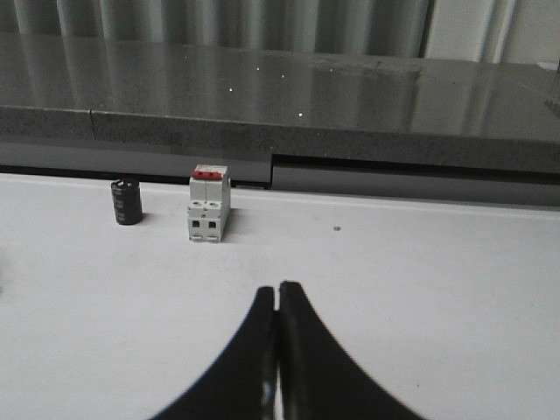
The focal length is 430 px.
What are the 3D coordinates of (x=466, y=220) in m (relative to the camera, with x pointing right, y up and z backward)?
(0.237, -0.026, -0.542)

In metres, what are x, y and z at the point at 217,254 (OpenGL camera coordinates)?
(-0.063, -0.057, -0.455)

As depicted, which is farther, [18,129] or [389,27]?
[389,27]

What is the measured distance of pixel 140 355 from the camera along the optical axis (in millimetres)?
332

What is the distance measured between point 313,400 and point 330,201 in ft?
1.684

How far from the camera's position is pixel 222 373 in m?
0.073

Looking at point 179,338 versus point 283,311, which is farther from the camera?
point 179,338

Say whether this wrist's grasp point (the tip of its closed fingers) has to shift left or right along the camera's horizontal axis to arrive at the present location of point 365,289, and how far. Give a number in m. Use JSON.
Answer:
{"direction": "right", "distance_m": 0.081}

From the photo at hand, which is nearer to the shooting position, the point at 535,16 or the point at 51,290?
the point at 51,290

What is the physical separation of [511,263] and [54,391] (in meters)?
0.440

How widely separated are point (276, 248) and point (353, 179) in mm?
180

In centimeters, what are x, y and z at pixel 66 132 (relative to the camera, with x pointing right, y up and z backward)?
(-27.1, 8.6, -55.7)

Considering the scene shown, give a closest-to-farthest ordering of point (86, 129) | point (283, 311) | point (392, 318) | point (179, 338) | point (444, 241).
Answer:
point (283, 311), point (179, 338), point (392, 318), point (444, 241), point (86, 129)

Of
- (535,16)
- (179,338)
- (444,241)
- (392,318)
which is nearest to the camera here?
(179,338)

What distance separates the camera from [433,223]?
534 millimetres

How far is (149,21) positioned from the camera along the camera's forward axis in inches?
41.24

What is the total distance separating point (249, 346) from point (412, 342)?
31.0 cm

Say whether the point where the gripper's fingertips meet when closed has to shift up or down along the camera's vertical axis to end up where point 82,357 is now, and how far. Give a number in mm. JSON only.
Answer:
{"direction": "down", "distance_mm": 87}

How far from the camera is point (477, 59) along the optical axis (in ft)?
3.478

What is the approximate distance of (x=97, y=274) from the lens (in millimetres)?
416

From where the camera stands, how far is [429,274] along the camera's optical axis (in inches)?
17.31

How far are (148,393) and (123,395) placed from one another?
16mm

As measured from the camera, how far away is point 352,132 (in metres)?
0.533

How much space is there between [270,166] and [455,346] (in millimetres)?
325

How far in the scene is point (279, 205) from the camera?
557mm

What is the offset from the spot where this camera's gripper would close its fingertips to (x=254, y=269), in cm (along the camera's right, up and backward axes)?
(-2.6, -3.8, -31.8)

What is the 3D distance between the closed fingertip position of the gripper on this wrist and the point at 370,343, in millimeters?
261
